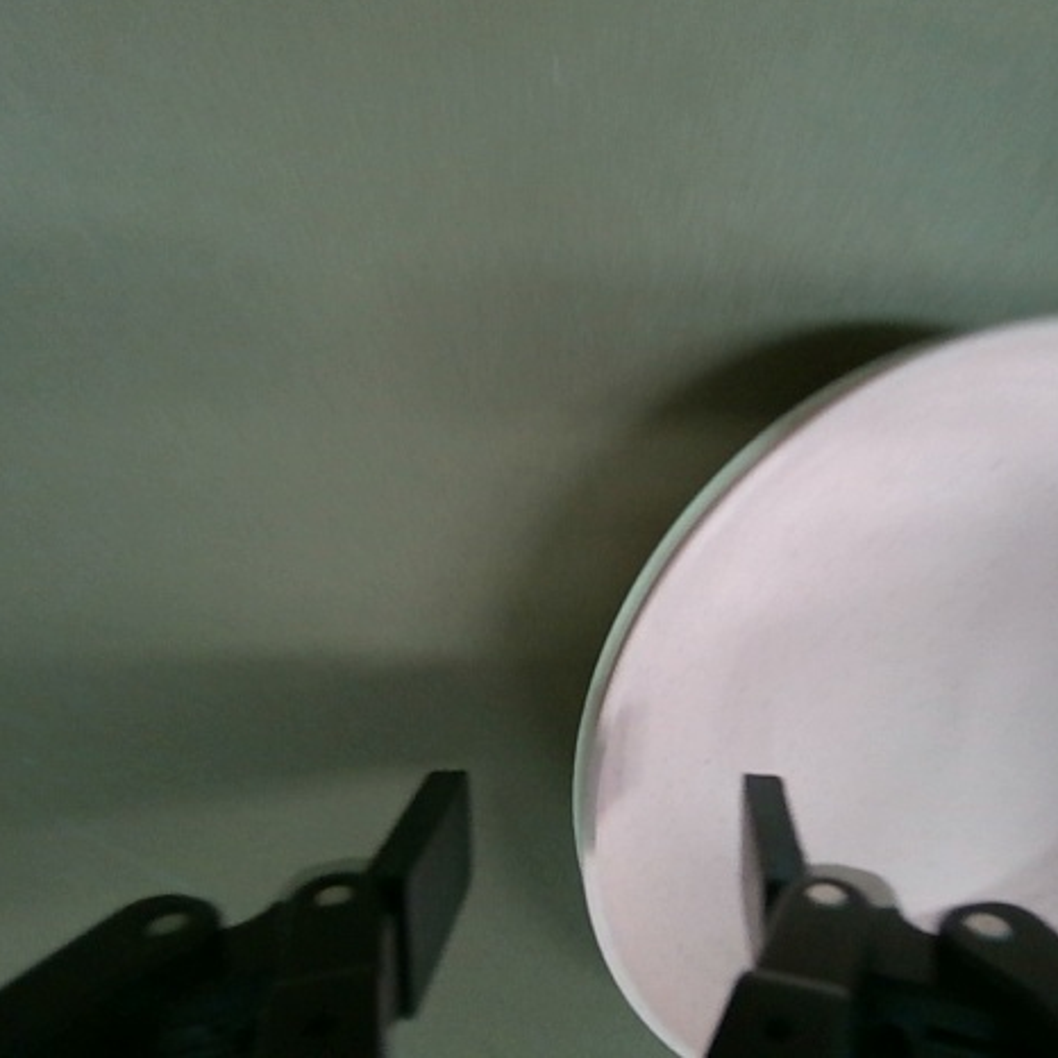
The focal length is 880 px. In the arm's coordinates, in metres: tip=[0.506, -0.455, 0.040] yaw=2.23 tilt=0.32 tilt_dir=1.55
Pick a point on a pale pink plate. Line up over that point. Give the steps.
Pale pink plate: pixel (1020, 598)
Where the gripper would land: (590, 820)
Gap right in the image ≈ 0.106 m
Gap up in the image ≈ 0.029 m
Image right, in the arm's axes = (cos(yaw), sin(yaw)) = (cos(2.23), sin(2.23)) = (-0.612, 0.790)
Image up, in the arm's axes = (-sin(yaw), cos(yaw)) = (-0.790, -0.612)
Move = gap right × image right + gap up × image up = 0.106 × (-0.612, 0.790) + 0.029 × (-0.790, -0.612) = (-0.088, 0.066) m
Target = tip + move = (0.506, -0.455) + (-0.088, 0.066) = (0.418, -0.389) m
Length of the move = √((-0.088)² + 0.066²) = 0.110 m
Lined up to begin with (within 0.02 m)? 0.110 ≥ 0.02, so no
